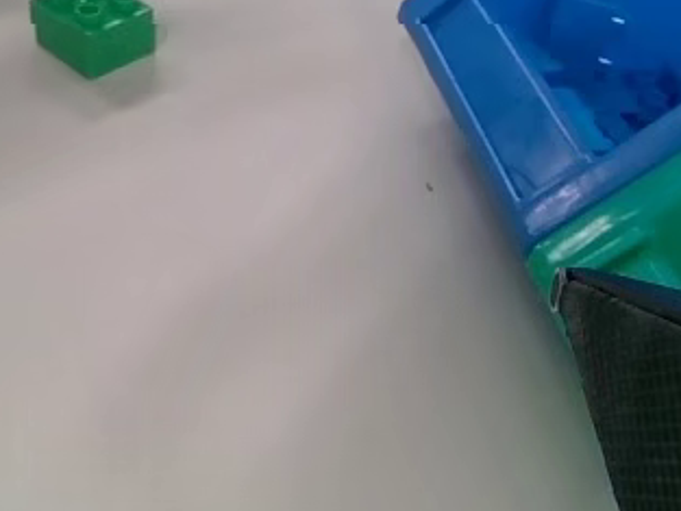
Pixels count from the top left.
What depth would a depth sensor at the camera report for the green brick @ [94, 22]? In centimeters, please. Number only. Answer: 28.1
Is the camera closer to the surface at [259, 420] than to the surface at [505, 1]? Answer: yes
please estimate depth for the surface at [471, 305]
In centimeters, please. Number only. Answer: 24.2
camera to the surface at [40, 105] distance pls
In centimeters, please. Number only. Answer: 27.8
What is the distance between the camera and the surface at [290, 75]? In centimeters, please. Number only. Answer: 31.2
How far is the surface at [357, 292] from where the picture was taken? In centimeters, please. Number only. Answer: 23.9
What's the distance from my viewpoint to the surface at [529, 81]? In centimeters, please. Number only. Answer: 24.5
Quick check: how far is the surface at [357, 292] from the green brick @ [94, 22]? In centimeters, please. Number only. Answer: 13.2
